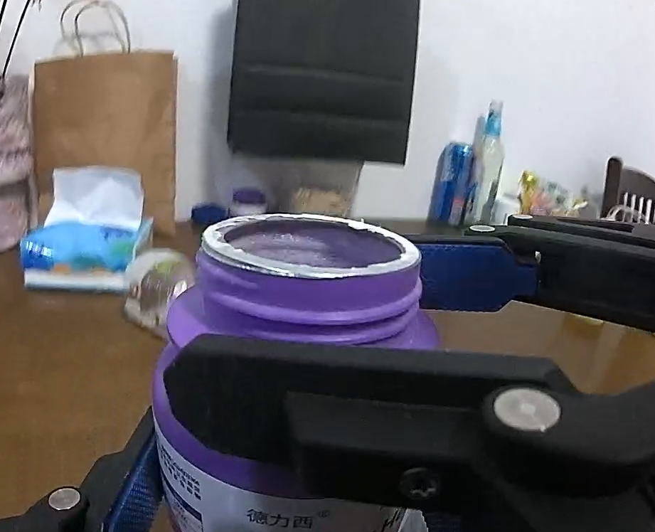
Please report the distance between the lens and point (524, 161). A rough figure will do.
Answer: 93 centimeters
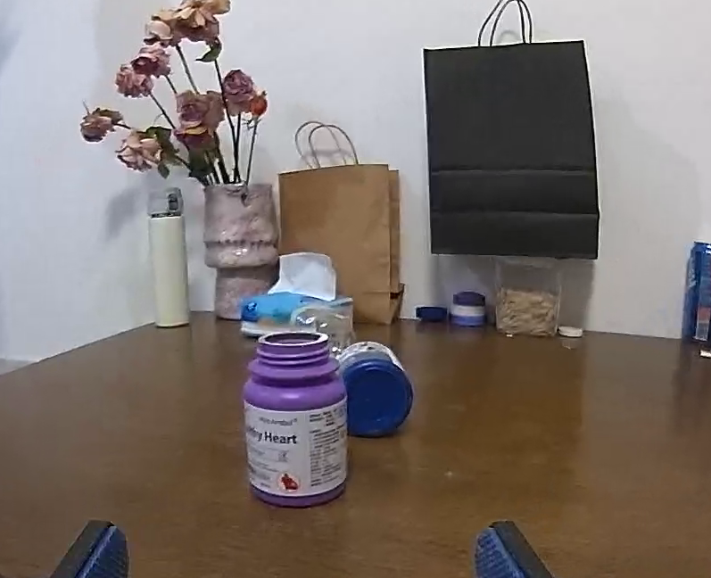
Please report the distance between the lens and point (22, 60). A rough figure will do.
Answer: 115 centimeters
